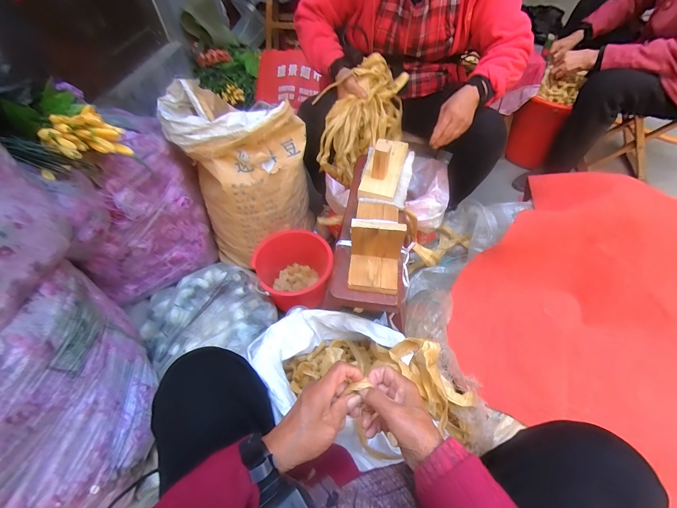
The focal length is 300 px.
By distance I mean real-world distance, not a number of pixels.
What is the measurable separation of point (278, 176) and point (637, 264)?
100.2 cm

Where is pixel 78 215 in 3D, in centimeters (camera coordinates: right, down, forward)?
(-45.0, -6.7, 51.2)

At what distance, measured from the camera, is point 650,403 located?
0.746 meters

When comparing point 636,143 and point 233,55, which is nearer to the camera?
point 636,143

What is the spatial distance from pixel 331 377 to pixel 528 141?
4.388 ft

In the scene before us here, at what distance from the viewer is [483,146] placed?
83.4 centimetres

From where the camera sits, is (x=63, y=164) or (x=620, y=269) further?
(x=620, y=269)

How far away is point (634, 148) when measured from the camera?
117.8cm

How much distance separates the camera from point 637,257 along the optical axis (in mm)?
800

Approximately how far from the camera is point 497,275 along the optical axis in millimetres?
811

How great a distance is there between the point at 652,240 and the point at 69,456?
1334 millimetres

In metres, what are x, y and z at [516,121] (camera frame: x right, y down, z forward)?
(0.745, -0.557, 1.238)

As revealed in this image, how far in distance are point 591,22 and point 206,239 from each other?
157.5 cm

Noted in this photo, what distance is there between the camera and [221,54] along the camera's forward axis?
1553mm

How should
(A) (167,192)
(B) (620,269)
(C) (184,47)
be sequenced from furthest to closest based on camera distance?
(C) (184,47) → (B) (620,269) → (A) (167,192)

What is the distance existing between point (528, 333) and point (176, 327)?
0.887 m

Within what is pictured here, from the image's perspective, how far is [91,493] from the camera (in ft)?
1.548

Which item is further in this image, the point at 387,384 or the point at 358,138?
the point at 358,138

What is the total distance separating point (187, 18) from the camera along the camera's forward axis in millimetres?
1377

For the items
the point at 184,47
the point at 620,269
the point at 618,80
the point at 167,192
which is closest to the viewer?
the point at 167,192

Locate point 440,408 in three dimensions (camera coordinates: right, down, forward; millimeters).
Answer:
(178, 270, 515)

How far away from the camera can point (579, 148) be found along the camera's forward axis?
1.051 metres

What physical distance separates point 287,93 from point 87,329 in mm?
1378
